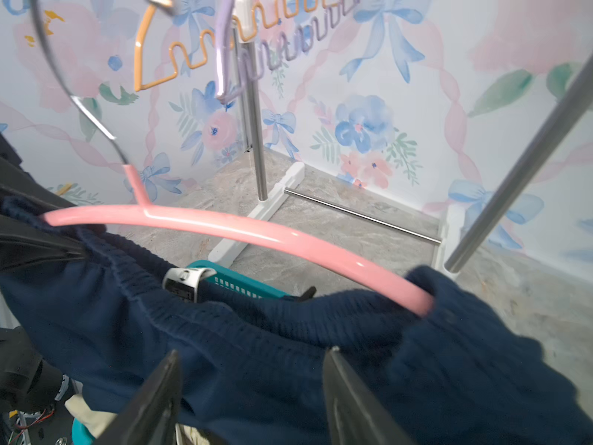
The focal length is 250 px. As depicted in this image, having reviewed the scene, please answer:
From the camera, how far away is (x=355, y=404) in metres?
0.069

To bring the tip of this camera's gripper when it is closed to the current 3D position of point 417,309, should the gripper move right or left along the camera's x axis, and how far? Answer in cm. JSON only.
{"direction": "right", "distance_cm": 6.1}

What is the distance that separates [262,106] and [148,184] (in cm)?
42.8

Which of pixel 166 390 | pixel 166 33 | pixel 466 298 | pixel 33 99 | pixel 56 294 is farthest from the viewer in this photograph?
pixel 166 33

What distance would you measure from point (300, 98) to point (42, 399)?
2.643 feet

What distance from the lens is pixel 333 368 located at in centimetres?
8.4

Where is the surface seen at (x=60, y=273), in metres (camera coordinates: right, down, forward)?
(-0.158, 0.032, 0.144)

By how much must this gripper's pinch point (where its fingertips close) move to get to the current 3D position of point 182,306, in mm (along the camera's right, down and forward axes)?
(-48, -8, 34)

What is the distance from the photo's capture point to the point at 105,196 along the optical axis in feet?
1.890

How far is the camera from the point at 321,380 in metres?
0.124

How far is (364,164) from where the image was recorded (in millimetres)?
710

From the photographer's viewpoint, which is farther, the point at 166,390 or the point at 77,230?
the point at 77,230

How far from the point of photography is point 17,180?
11.9 cm

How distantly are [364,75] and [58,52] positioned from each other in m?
0.624

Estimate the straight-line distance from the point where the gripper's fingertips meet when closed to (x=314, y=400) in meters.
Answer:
0.050

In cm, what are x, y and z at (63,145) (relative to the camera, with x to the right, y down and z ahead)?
(-49.7, -15.4, 46.2)

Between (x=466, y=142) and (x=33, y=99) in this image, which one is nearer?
(x=33, y=99)

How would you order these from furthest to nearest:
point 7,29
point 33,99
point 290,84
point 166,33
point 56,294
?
point 290,84 > point 166,33 > point 33,99 > point 7,29 > point 56,294

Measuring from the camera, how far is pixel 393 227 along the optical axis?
0.620 metres

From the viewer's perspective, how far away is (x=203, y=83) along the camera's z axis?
0.683 meters

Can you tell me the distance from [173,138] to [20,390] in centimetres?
58.7

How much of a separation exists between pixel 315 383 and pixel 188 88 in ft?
2.434

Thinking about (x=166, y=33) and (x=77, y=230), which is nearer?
(x=77, y=230)

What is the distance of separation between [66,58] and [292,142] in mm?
584

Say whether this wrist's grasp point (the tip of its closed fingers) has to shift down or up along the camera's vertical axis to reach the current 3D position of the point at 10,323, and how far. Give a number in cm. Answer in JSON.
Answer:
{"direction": "down", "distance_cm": 14.1}

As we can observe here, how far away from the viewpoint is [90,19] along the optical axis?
0.421 metres

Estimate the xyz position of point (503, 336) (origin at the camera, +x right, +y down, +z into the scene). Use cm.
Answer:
(7.4, 3.9, 10.4)
